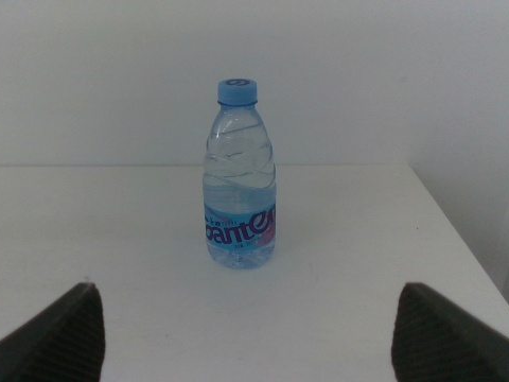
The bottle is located 28.7 cm from the end effector's fingertips.
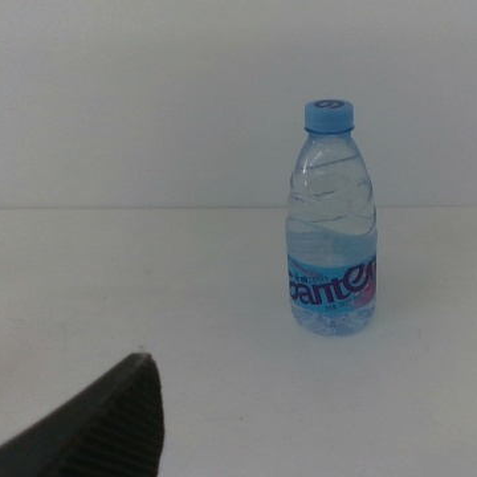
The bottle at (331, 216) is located 28.8 cm from the end effector's fingertips.
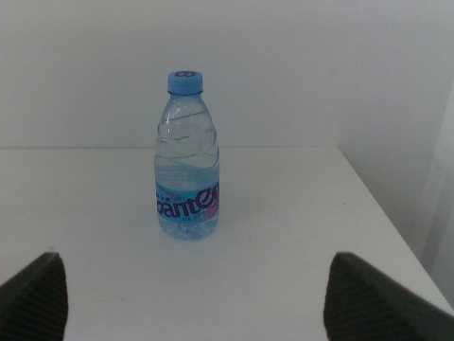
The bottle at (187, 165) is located 28.9 cm from the end effector's fingertips.
